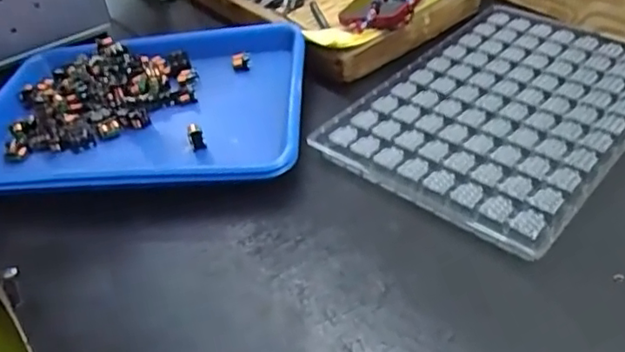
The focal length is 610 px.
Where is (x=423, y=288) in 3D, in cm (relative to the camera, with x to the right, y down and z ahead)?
(8.5, 8.6, 45.9)

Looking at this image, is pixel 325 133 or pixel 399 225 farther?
pixel 325 133

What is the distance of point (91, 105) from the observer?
0.654 metres

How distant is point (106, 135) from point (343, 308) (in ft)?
1.071

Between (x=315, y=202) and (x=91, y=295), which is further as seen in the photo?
(x=315, y=202)

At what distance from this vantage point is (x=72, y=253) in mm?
539

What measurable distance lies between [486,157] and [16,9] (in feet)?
1.905

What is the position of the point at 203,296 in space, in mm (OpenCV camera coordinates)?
(-82, 91, 472)

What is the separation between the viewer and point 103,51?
696mm

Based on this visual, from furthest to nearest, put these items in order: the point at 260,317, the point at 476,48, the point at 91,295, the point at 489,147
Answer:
the point at 476,48 → the point at 489,147 → the point at 91,295 → the point at 260,317

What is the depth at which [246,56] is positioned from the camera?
2.270 feet

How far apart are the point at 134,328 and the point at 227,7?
0.539 metres

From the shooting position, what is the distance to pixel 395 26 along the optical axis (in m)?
0.687

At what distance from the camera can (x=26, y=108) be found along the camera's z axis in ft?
2.222

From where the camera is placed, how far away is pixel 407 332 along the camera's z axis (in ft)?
1.418

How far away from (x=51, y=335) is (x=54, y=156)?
0.224m

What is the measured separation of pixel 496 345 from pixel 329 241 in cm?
15.8

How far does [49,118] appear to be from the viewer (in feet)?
2.067

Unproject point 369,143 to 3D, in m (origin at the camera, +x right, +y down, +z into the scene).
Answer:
(0.054, -0.030, 0.571)

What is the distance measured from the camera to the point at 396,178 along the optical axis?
0.539 metres

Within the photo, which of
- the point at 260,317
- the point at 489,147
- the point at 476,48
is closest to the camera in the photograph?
the point at 260,317

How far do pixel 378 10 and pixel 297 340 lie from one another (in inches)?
15.66

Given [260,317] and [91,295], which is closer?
[260,317]
